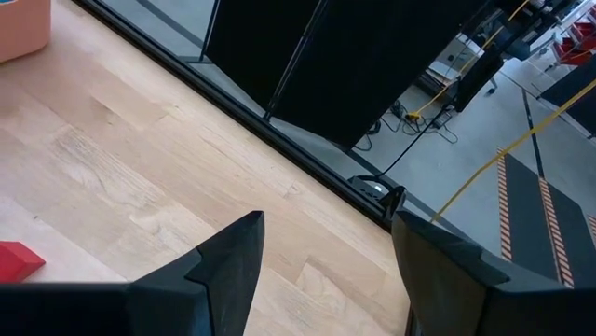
Query: You're looking through the wrist camera. How would you move to aim straight at the red block? Report lengths in cm. Round it. Return JSON. Positive means left and down.
Result: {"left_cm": 24, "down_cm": 10}
Query: How deep is the red block relative to the fingertips, in the gripper's pointing direction? Report lengths in cm. Round it. Return JSON.
Result: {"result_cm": 10}
